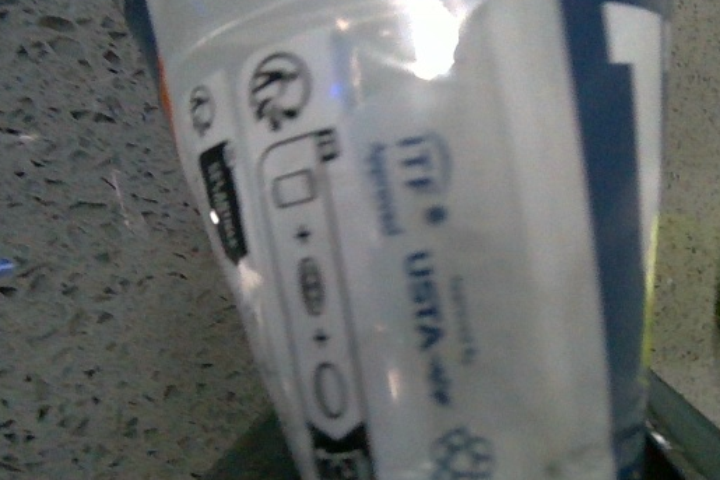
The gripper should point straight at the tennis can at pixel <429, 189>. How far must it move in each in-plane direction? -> left by 6 mm / up by 45 mm
